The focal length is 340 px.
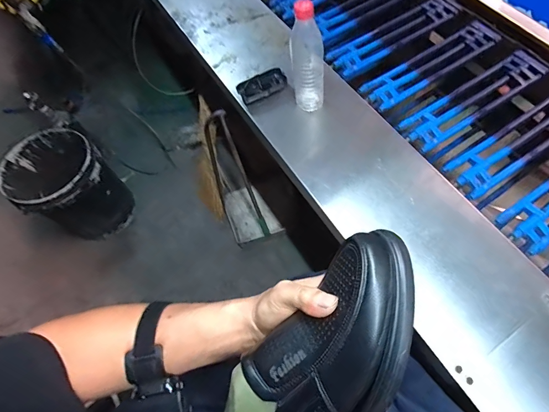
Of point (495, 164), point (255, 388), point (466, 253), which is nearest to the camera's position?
point (255, 388)

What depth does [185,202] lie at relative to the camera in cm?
163.0

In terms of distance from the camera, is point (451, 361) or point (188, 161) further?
point (188, 161)

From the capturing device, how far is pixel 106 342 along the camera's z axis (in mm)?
373

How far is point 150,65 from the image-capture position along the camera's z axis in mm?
1482

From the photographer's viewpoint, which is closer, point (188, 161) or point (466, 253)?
point (466, 253)

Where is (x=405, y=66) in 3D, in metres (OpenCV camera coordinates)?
(0.331, -0.351, 0.817)

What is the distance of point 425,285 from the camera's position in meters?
0.544

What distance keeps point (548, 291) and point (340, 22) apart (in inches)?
32.04

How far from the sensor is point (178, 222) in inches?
64.62

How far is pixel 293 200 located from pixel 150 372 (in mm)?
1081

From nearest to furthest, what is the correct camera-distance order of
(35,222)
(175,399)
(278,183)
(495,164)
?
(175,399)
(495,164)
(278,183)
(35,222)

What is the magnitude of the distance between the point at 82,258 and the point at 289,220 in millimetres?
1013

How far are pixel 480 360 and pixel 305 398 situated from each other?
1.197ft

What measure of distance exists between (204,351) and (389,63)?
2.592ft

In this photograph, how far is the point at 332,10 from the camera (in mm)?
943

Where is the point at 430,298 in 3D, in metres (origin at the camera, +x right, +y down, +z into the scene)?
(0.261, 0.154, 0.536)

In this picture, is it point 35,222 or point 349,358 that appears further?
point 35,222

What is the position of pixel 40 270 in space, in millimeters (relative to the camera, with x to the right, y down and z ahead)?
(-1054, 293, 1655)

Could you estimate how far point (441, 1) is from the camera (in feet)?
2.922

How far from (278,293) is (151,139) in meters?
1.513

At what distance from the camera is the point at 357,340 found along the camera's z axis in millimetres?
263

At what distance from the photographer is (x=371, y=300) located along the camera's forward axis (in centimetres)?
26.4
